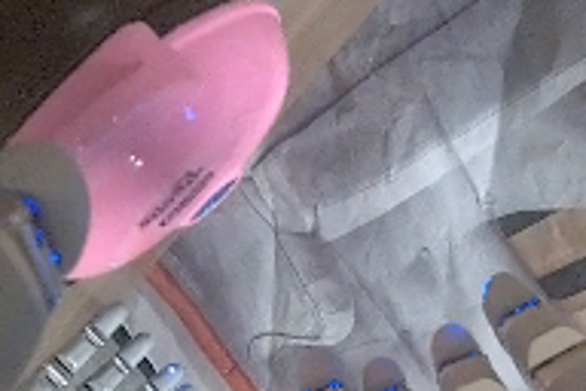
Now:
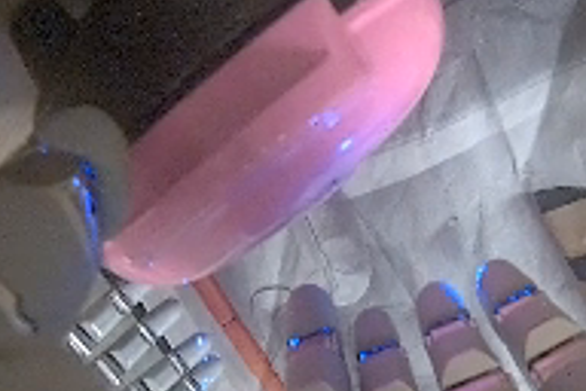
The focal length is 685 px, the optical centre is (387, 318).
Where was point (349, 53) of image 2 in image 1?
[172, 66]
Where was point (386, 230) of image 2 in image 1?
[364, 268]
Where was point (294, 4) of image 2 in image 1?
[115, 32]
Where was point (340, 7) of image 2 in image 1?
[161, 32]
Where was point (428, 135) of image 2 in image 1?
[393, 175]
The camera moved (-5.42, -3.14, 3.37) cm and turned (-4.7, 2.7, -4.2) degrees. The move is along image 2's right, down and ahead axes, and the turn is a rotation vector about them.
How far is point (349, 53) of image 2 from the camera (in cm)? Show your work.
In image 1: (172, 66)
Lens distortion: small, but non-square pixels can throw off triangulation
Estimated depth: about 14.1 cm
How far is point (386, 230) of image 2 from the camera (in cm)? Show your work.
In image 1: (364, 268)
Lens distortion: small, but non-square pixels can throw off triangulation
Estimated depth: about 72.5 cm
